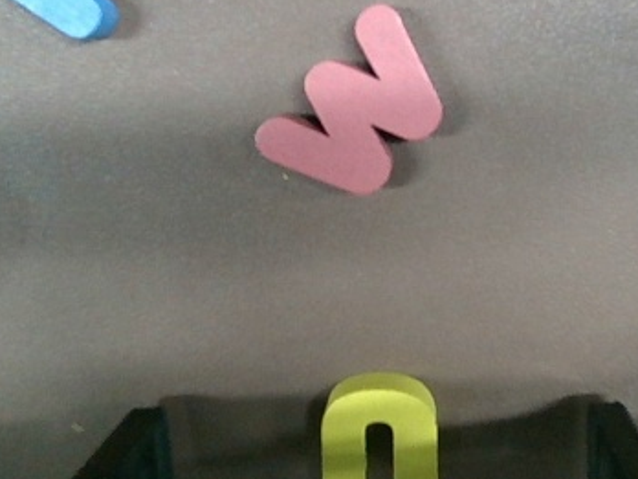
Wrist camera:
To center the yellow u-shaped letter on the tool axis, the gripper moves 0.001 metres to the left and 0.014 metres up.
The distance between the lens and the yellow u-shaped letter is 0.140 metres.
